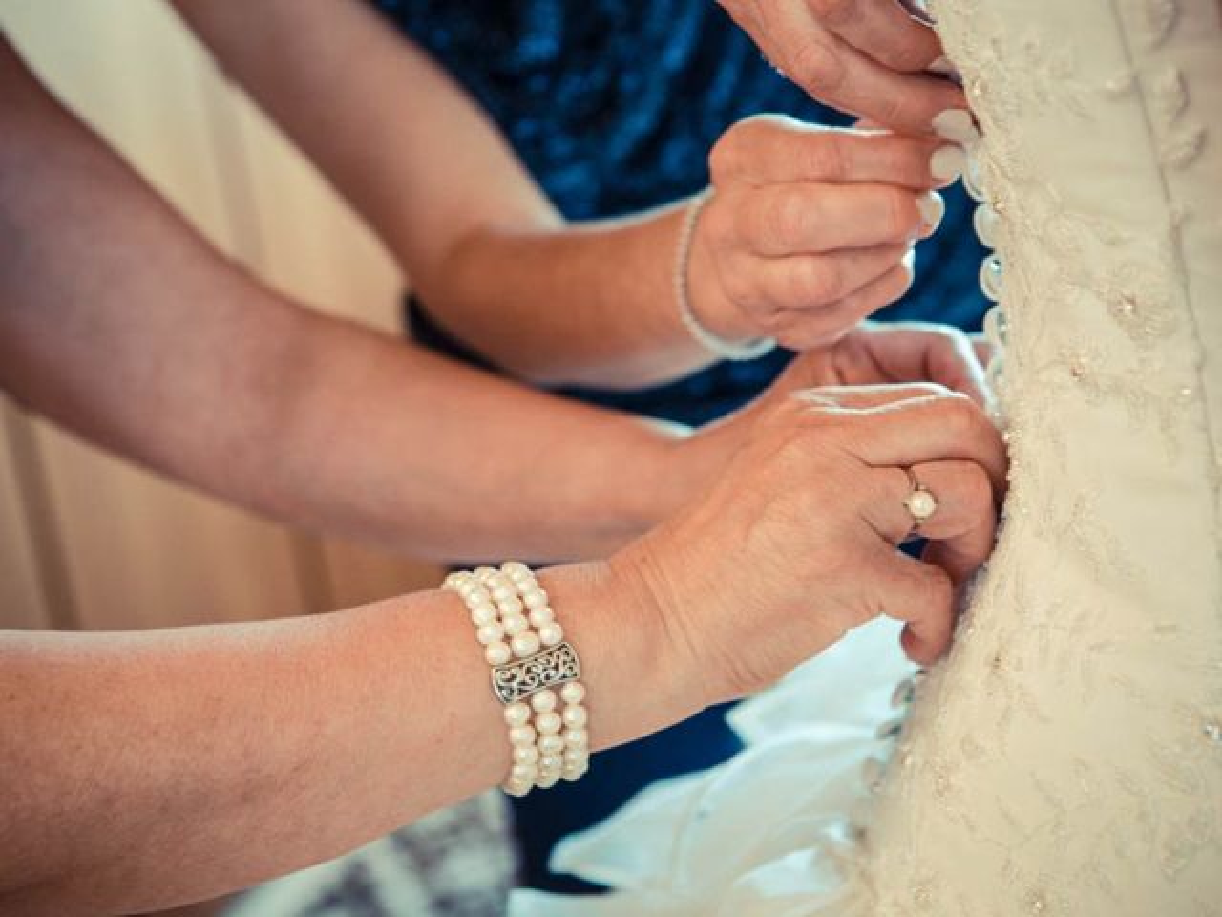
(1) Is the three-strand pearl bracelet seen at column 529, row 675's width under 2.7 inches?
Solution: yes
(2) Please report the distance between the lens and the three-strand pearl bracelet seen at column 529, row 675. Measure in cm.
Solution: I'd say 70.2 centimeters.
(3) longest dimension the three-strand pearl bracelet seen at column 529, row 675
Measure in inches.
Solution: around 2.7 inches
